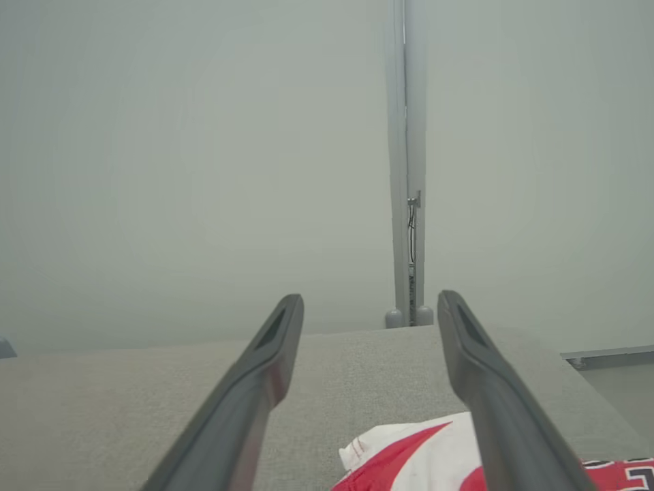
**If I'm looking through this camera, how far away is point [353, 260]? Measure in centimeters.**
72.3 centimeters.

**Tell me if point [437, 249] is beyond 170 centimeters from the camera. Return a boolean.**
False

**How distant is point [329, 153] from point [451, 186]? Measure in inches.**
10.0 inches.

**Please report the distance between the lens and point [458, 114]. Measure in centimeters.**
62.8 centimeters.

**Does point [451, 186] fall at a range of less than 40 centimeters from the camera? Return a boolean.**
False

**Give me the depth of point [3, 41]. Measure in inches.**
23.8 inches.

